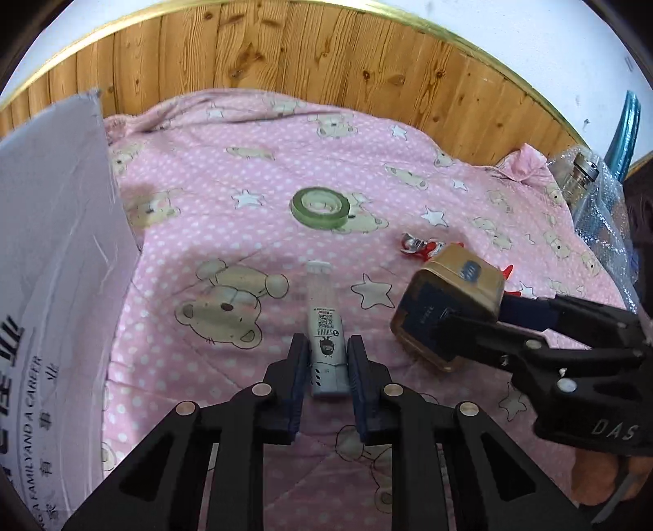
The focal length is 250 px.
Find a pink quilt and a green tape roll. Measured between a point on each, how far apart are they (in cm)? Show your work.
Pink quilt: at (253, 155), depth ≈ 23.0 cm
Green tape roll: at (320, 206), depth ≈ 20.1 cm
Gap in the image plane ≈ 9.8 cm
Depth gap = 23.0 - 20.1 = 2.9 cm
Straight-line distance = √(gap in the image plane² + depth gap²) = √(9.8² + 2.9²) = 10.2 cm
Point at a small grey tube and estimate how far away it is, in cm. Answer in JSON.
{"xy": [326, 347], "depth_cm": 11.3}
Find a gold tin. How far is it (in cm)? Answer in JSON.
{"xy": [449, 302], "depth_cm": 10.7}
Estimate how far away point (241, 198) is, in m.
0.199
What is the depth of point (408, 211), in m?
0.232
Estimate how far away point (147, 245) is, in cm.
15.2
